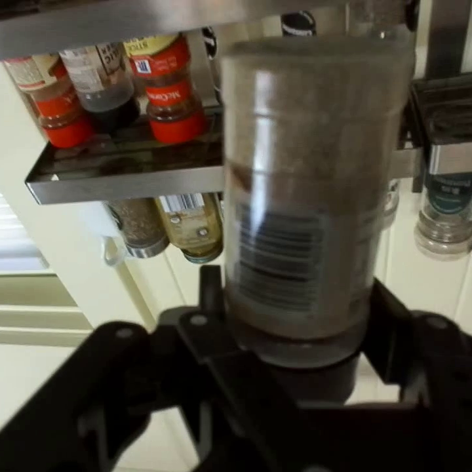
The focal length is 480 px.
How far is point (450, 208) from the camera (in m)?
0.387
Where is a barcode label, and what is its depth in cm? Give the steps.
Location: (182, 202)
Edges: (161, 204), (203, 201)
Span in pixels = √((203 − 161)² + (204 − 201)²) = 42 px
True span ≈ 3.6 cm
Distance = focal length × true span / span in pixels = 480 × 3.6 / 42 = 41.1 cm
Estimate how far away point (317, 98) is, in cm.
9.8
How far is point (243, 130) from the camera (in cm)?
11.0
